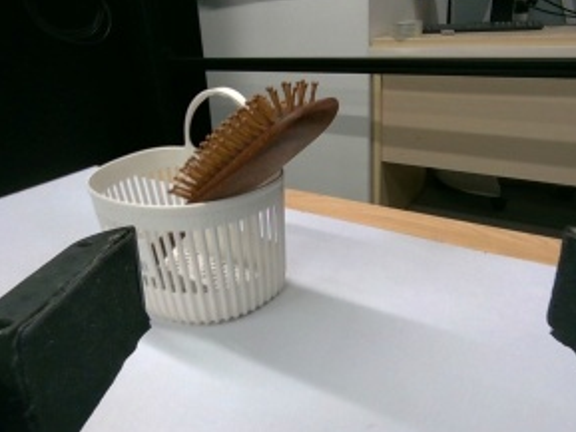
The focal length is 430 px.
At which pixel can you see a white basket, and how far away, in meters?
[206, 245], 0.292 meters

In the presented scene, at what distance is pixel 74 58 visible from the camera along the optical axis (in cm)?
144.3

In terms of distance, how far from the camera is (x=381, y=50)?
4.405ft

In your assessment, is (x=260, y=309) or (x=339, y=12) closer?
(x=260, y=309)

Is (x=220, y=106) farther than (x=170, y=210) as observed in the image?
Yes

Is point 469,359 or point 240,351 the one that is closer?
point 469,359

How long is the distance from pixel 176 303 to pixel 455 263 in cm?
23.5

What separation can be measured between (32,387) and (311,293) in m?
0.29

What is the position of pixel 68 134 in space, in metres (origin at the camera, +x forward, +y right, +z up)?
(1.477, -0.732, 0.274)

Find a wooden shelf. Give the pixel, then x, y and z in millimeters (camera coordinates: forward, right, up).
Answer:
[545,126], at (1215, 745, 259)

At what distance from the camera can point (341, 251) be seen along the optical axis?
16.08 inches

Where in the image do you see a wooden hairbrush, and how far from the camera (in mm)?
(258, 144), 246 mm

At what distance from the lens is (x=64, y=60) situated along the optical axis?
1.42 meters

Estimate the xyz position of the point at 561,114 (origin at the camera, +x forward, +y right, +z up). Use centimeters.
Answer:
(117.8, 76.9, 28.6)

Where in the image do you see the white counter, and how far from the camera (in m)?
[383, 375], 0.264 m

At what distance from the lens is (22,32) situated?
1.31 metres

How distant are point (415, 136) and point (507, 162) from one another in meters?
0.30

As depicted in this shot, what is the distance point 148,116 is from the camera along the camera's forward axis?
64.04 inches

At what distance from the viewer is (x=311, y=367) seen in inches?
10.84

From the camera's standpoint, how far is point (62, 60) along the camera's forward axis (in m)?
1.42

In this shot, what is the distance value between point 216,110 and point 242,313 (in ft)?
5.23
